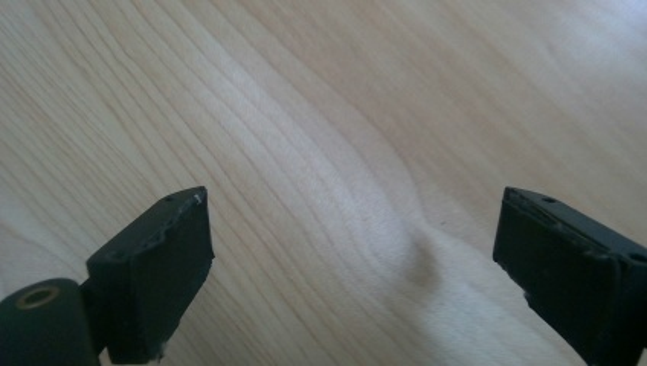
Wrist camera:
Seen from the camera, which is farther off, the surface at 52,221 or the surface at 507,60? The surface at 507,60, I'd say.
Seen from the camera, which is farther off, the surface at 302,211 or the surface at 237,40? The surface at 237,40, I'd say.
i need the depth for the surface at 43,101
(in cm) Close to 13.7 cm.
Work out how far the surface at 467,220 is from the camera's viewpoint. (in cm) It's roughly 13.1 cm from the lens.
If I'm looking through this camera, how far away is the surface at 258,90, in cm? Roughly 14.4 cm.
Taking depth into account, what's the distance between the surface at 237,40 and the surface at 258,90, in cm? That's roughly 2.9 cm.
